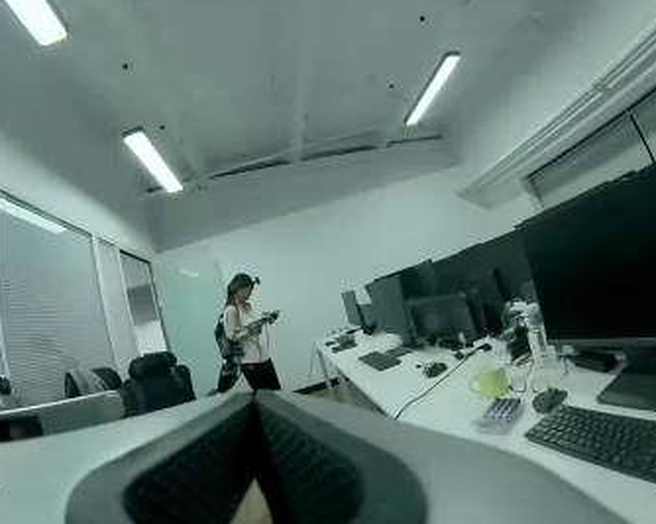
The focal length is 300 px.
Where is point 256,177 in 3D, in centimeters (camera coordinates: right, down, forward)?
(-106.4, -128.9, 430.4)

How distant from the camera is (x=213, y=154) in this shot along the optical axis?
390.9 cm

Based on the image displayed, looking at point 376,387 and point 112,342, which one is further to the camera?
point 112,342

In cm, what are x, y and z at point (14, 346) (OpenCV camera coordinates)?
(-162.7, 50.6, 102.0)

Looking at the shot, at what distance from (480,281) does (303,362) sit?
2831 mm

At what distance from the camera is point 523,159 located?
11.759ft

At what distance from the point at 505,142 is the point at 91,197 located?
520.2cm

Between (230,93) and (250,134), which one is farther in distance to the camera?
(250,134)

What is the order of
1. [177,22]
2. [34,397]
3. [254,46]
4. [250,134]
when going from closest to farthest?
[34,397], [177,22], [254,46], [250,134]

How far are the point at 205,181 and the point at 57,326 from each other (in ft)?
10.259

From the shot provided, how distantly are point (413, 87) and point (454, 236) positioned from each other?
2.273 m

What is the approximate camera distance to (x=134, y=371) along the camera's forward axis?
1880mm

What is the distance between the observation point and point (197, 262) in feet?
12.335

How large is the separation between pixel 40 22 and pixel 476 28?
13.198 feet

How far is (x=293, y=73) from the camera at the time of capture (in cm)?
280.4

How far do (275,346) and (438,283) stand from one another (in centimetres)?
259.1

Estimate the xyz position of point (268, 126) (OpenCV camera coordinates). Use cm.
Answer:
(-76.1, -184.0, 372.1)

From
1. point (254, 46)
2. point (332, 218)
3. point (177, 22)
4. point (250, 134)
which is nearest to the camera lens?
point (177, 22)

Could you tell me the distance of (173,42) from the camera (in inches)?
77.66

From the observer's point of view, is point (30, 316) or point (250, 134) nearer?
point (30, 316)

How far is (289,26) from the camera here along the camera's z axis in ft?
7.339

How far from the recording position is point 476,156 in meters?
4.541

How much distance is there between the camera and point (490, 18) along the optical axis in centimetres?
265.3
